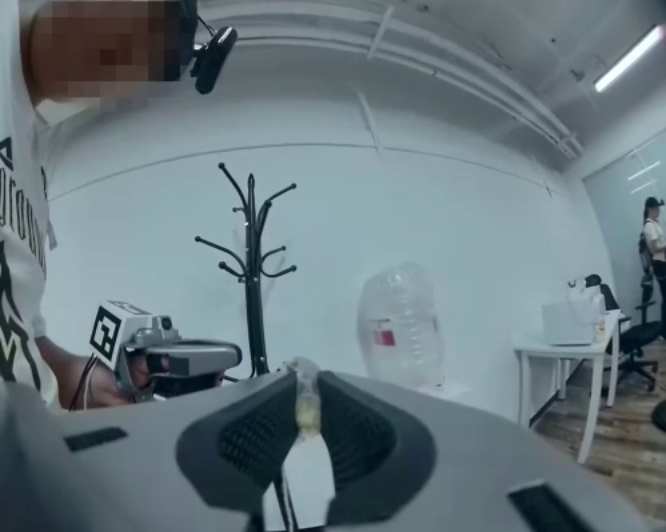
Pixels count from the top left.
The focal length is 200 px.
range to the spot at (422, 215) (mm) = 1132
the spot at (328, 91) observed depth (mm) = 1226
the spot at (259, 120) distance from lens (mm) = 1019
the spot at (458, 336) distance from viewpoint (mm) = 1024
